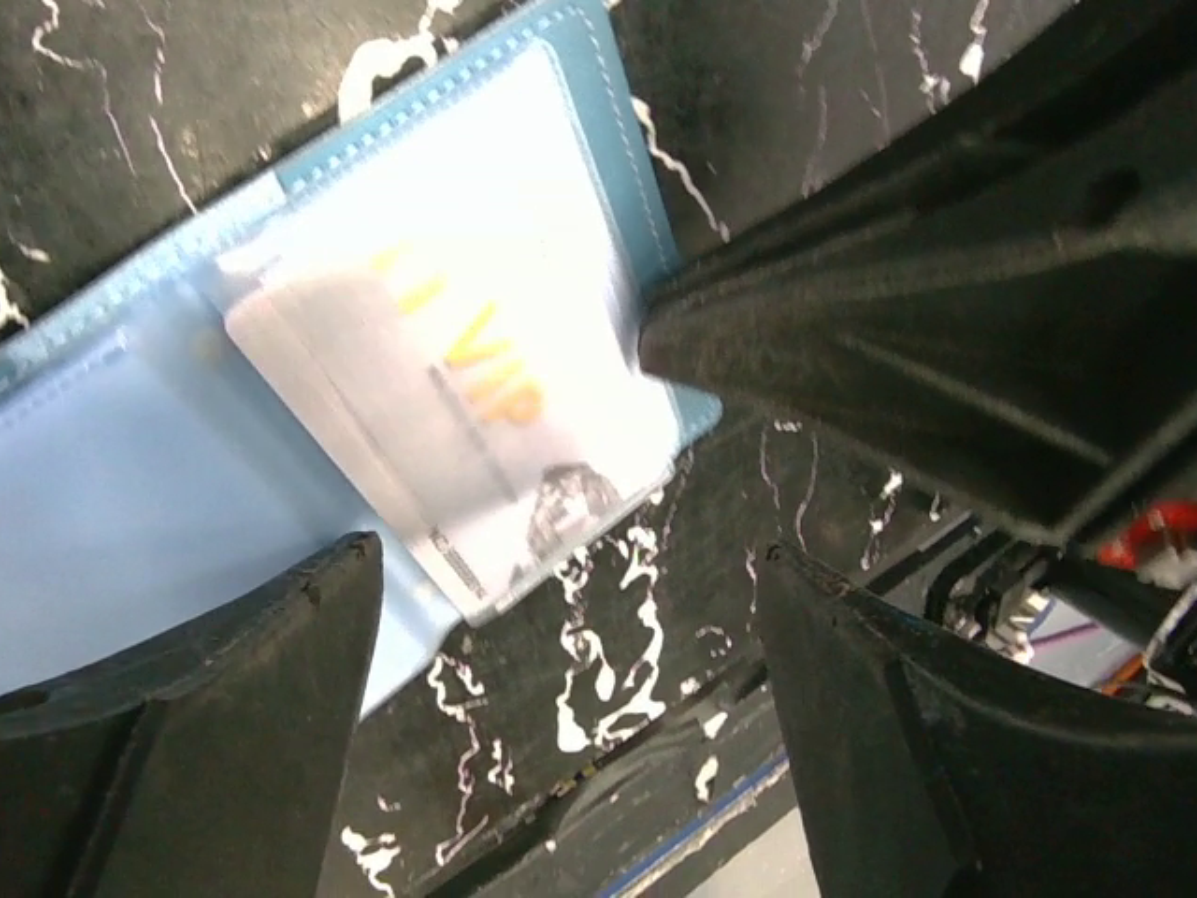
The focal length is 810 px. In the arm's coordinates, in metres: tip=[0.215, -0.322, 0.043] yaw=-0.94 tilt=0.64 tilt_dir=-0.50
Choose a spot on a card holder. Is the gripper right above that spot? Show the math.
Card holder: at (105, 481)
Going straight down, the gripper lands at: (516, 502)
Error right in the image ≈ -0.066 m
Error up in the image ≈ 0.031 m
Image right, in the arm's axes = (cos(yaw), sin(yaw)) = (cos(-0.94), sin(-0.94)) = (0.590, -0.808)
Image up, in the arm's axes = (-sin(yaw), cos(yaw)) = (0.808, 0.590)
Move = error right * image right + error up * image up = -0.066 * (0.590, -0.808) + 0.031 * (0.808, 0.590) = (-0.014, 0.072) m
Goal = tip + move = (0.215, -0.322) + (-0.014, 0.072) = (0.201, -0.250) m
Length of the move = sqrt((-0.014)^2 + 0.072^2) = 0.073 m
Lined up (within 0.02 m)? 0.073 >= 0.02, so no
